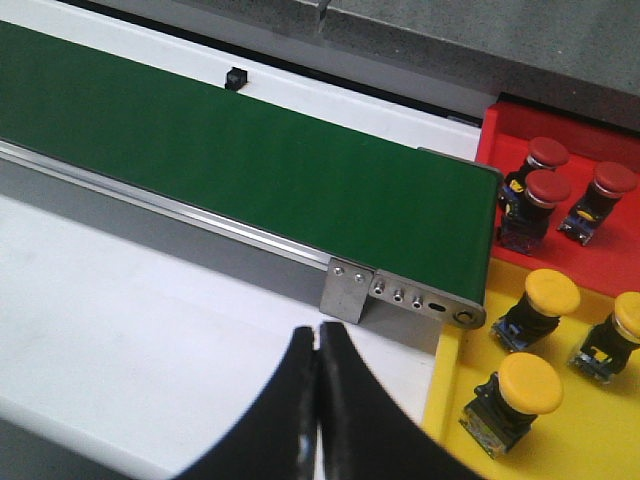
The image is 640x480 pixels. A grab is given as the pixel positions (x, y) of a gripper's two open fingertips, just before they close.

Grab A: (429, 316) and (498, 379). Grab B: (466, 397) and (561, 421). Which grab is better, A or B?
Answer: B

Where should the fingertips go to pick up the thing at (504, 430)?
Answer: [[475, 366], [554, 439]]

